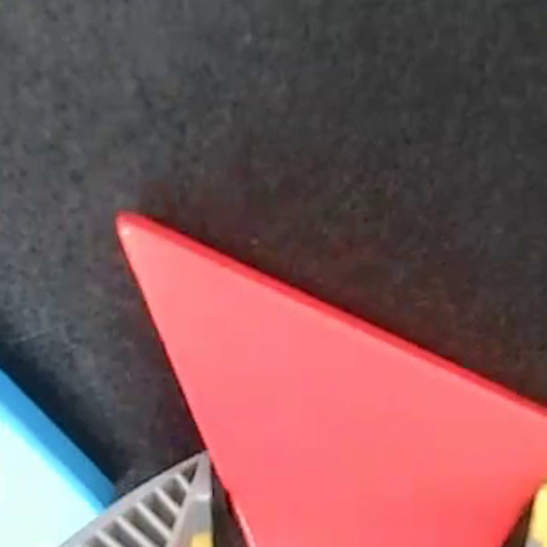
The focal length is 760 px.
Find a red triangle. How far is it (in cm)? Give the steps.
Pixel: (382, 469)
Edges: (229, 494), (492, 385)
Apparent size = sqrt((492 - 229)^2 + (494 - 385)^2) = 285 px
Real size ≈ 3.9 cm
Depth = focal length * real size / apparent size = 760 * 3.9 / 285 = 10.4 cm
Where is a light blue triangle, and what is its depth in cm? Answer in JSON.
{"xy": [17, 485], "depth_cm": 11.0}
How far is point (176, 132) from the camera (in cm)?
10.1
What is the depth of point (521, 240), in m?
0.105
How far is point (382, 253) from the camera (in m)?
0.106
